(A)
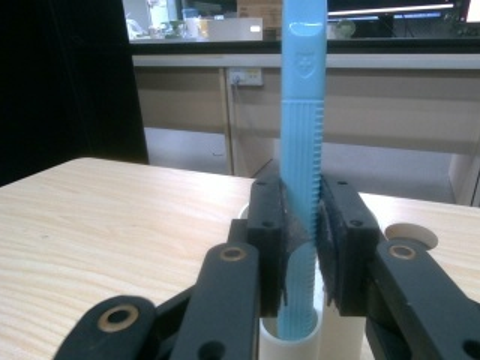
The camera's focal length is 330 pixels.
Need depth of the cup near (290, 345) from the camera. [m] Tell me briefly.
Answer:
0.09 m from the camera.
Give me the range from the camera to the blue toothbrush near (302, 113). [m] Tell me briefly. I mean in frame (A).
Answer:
Somewhere near 0.09 m.
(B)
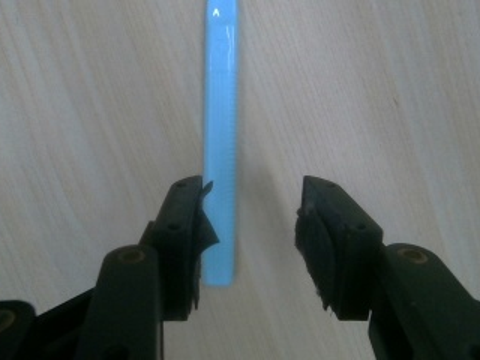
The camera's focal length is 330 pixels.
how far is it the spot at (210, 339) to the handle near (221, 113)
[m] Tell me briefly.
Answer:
Close to 0.10 m.
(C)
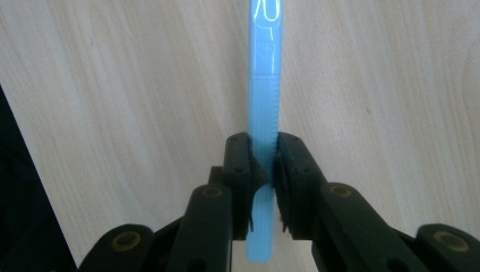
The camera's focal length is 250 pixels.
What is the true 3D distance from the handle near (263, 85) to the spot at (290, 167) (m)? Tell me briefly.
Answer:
Roughly 0.03 m.
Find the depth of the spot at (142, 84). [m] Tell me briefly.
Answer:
About 0.13 m from the camera.
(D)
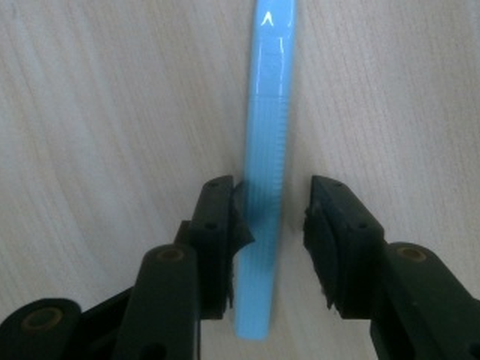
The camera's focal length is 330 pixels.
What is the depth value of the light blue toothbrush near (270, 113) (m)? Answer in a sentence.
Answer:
That's 0.10 m.
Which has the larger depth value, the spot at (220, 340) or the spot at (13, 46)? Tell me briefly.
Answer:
The spot at (220, 340), I'd say.
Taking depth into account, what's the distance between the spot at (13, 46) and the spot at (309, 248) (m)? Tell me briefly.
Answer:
About 0.11 m apart.
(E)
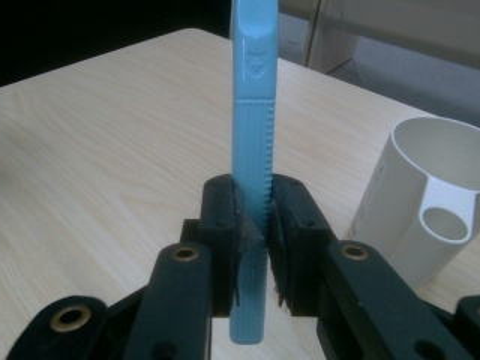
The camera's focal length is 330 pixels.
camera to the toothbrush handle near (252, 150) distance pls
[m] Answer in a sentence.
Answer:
I'd say 0.09 m.
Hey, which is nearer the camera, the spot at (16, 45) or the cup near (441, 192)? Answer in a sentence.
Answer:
It's the cup near (441, 192).
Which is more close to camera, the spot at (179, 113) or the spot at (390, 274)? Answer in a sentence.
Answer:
It's the spot at (390, 274).
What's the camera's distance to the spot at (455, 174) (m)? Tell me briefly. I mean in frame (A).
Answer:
About 1.78 m from the camera.
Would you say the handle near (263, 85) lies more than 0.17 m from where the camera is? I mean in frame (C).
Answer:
nope
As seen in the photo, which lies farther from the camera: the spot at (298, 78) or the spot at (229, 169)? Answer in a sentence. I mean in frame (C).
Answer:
The spot at (298, 78) is further.
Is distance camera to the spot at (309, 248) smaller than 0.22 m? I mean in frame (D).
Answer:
yep
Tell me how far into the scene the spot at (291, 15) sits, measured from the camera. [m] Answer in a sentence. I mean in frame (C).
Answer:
I'd say 0.13 m.
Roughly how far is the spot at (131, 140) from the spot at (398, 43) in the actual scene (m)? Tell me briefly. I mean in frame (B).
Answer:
Close to 0.11 m.
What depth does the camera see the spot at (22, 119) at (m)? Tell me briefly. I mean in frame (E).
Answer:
Maybe 0.36 m.
